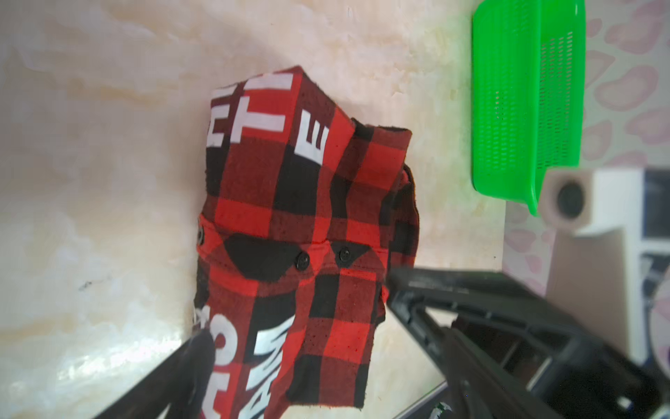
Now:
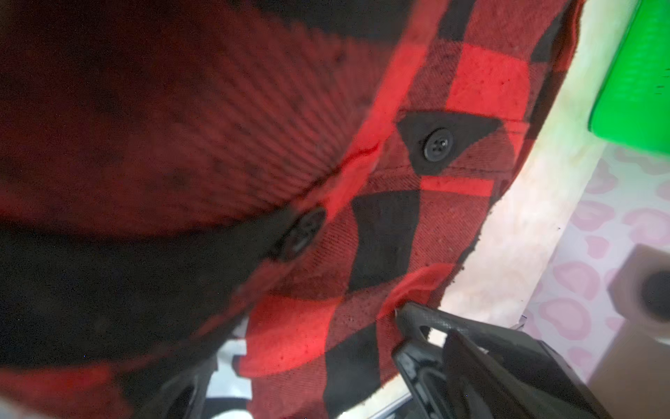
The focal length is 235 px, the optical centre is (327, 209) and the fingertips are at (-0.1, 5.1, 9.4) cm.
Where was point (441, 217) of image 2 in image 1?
[350, 289]
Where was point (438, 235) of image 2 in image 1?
[350, 298]
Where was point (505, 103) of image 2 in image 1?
[370, 240]
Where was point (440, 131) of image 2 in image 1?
[345, 248]
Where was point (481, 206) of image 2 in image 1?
[371, 285]
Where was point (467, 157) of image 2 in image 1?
[359, 261]
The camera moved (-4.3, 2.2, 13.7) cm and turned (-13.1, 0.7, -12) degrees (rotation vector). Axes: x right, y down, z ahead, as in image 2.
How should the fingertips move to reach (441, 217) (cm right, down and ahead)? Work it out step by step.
In image 1: (350, 289)
Lens distortion: small
With the camera's turn undone = (350, 289) rotated by (13.1, -0.7, 12) degrees = (335, 235)
Disparity in x = 335 - 441 = -106 px
Pixels from centre = 335 - 327 = 8 px
Depth = (focal length × move right - pixels from centre × move ahead) / disparity = (235 × (-4.3) - 8 × 13.7) / (-106) = (-1010.5 - 109.6) / (-106) = -1120.1 / (-106) = 10.6 cm
Right of the camera = (x - centre x) × depth / focal length = (441 - 327) × 10.6 / 235 = 5.1 cm
Down from the camera = (y - centre y) × depth / focal length = (217 - 209) × 10.6 / 235 = 0.4 cm
From the fingertips = (right, down, depth) - fingertips = (5.1, 0.4, 10.6) - (-0.1, 5.1, 9.4) = (5.2, -4.7, 1.2) cm
Between the fingers? no
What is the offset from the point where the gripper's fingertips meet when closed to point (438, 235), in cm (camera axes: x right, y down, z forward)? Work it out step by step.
In image 1: (350, 298)
Lens distortion: small
With the camera's turn undone = (350, 298) rotated by (13.1, -0.7, 12) degrees = (333, 243)
Disparity in x = 333 - 438 = -105 px
Pixels from centre = 333 - 327 = 6 px
Depth = (focal length × move right - pixels from centre × move ahead) / disparity = (235 × (-4.3) - 6 × 13.7) / (-105) = (-1010.5 - 82.2) / (-105) = -1092.7 / (-105) = 10.4 cm
Right of the camera = (x - centre x) × depth / focal length = (438 - 327) × 10.4 / 235 = 4.9 cm
Down from the camera = (y - centre y) × depth / focal length = (235 - 209) × 10.4 / 235 = 1.2 cm
From the fingertips = (right, down, depth) - fingertips = (4.9, 1.2, 10.4) - (-0.1, 5.1, 9.4) = (5.0, -3.9, 1.0) cm
Between the fingers? no
